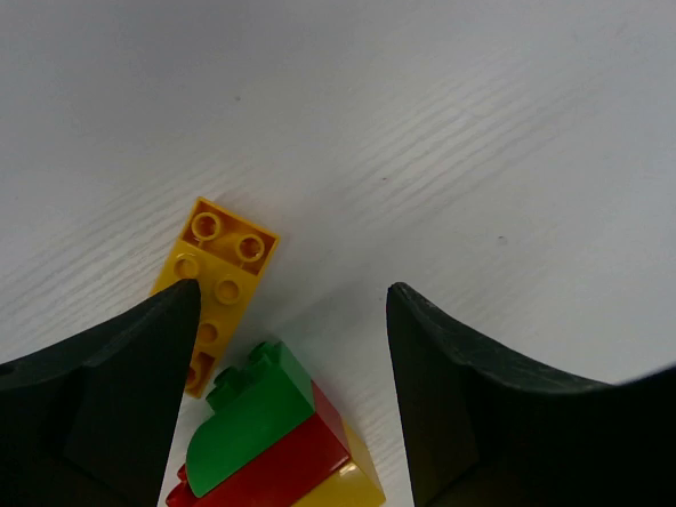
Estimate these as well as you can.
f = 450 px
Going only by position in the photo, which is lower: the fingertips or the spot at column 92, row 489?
the spot at column 92, row 489

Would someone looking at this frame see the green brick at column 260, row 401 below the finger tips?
yes

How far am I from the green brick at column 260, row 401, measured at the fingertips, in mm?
36 millimeters

